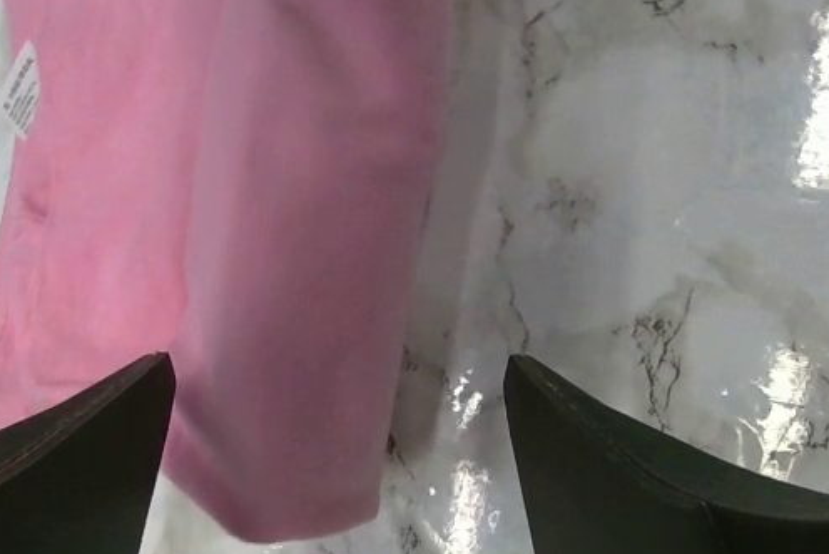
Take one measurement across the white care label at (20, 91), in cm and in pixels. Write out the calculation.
Physical size ≈ 3.2 cm
Opposite edges: (20, 52), (20, 136)
Apparent size = 136 − 52 = 84 px
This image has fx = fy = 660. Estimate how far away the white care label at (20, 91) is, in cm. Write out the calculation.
Distance = focal length × physical size ÷ apparent size = 660 × 3.2 ÷ 84 = 25.1 cm
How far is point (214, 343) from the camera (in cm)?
14.9
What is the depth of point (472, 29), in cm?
19.3
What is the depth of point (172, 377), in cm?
15.2
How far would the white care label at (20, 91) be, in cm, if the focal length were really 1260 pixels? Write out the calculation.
Distance = focal length × physical size ÷ apparent size = 1260 × 3.2 ÷ 84 = 48.0 cm
